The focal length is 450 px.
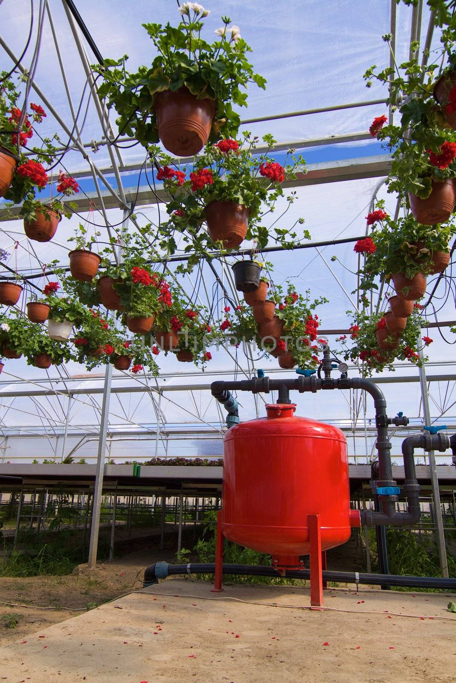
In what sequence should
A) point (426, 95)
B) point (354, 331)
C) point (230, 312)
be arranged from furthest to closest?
1. point (230, 312)
2. point (354, 331)
3. point (426, 95)

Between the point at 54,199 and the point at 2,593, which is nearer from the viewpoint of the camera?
the point at 54,199

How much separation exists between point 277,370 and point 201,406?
20.1 ft

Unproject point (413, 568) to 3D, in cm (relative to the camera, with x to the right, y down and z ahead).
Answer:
(271, 333, 657)

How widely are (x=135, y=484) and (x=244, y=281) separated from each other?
23.8ft

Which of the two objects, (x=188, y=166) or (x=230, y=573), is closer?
(x=230, y=573)

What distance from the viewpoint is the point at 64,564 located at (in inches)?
304

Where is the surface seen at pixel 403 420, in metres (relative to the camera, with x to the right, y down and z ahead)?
(1.75, 0.79, 4.50)

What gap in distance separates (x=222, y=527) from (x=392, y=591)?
1824 mm

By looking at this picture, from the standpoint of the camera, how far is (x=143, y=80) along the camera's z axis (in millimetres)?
2434

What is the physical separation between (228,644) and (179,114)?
290 centimetres

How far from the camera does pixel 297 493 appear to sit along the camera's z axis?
10.7ft

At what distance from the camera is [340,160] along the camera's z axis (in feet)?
19.1

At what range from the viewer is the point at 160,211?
8195 mm

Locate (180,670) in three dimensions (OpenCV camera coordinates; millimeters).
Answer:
(-216, 1501, 2047)

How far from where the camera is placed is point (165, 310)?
228 inches

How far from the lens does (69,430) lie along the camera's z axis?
72.5ft

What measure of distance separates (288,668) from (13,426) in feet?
73.1

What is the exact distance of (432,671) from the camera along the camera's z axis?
2.07m

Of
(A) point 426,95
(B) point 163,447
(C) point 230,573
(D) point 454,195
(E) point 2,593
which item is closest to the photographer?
(A) point 426,95

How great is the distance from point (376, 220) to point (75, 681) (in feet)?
14.5

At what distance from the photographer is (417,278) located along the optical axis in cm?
426

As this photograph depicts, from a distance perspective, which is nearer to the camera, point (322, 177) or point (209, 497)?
point (322, 177)
